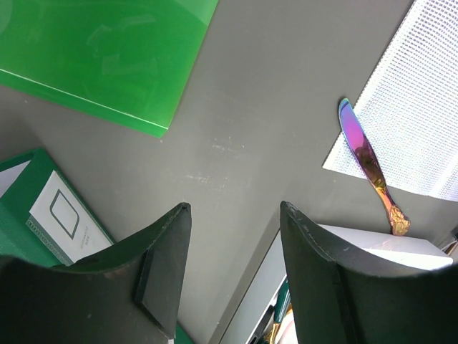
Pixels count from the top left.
How far forward of the tool tip is the teal handle seen at (283, 299), along the tool axis?
Answer:
0.8 centimeters.
Tell me how far the end effector's fingertips are from the iridescent knife seen at (358, 142).
[a] 7.1 centimeters
[b] 16.9 centimeters
[c] 11.0 centimeters
Answer:
[b] 16.9 centimeters
Could you work out how far sideways the hand needs to shift to line up with the teal handle seen at (283, 299)?
[a] right by 5.4 centimeters
[b] left by 5.4 centimeters
Answer:
[a] right by 5.4 centimeters
